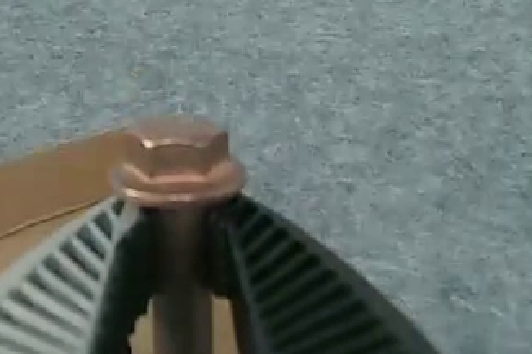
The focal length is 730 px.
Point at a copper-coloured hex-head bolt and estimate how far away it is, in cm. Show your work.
Position in the image: (178, 167)
Edge pixels: (177, 116), (177, 207)
Size in the image = 207 - 116 = 91 px
Actual size ≈ 1.3 cm
Distance from the camera = focal length × actual size / size in the image = 730 × 1.3 / 91 = 10.4 cm
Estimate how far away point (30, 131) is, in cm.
31.8
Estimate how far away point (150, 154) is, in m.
0.101
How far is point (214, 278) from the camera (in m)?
0.112
